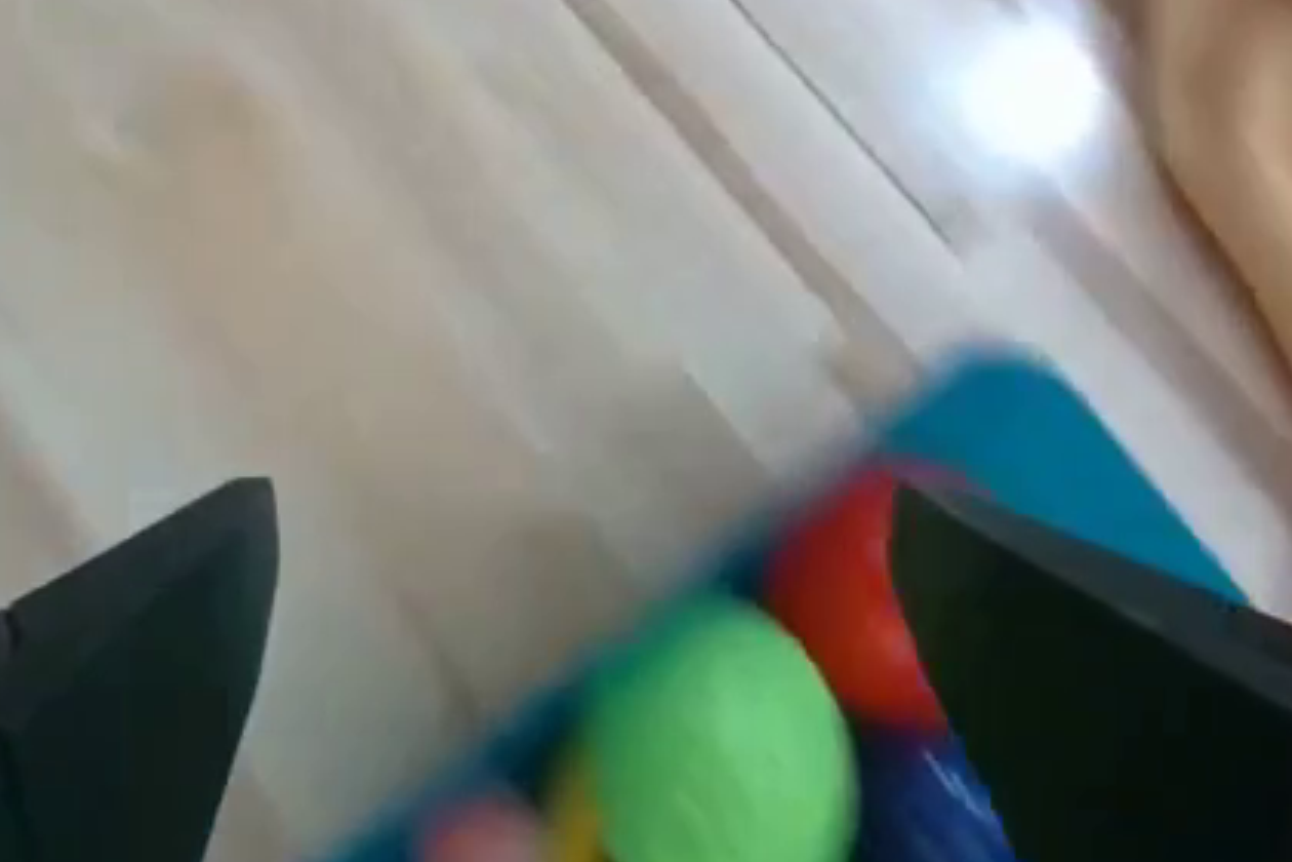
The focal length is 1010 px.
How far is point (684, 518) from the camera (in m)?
0.237
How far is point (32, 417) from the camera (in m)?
0.219
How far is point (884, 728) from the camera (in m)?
0.204
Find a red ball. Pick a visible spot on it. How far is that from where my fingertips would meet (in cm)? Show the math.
Where the fingertips would meet: pixel (611, 521), depth: about 10.9 cm
Red ball: pixel (825, 586), depth: about 19.8 cm
Ahead = object depth - fingertip depth = 19.8 - 10.9 = 8.9 cm
Right of the fingertips: about 5.1 cm
Down from the fingertips: about 2.8 cm
Distance = sqrt(ahead^2 + right^2 + down^2) = sqrt(8.9^2 + 5.1^2 + 2.8^2) = 10.6 cm
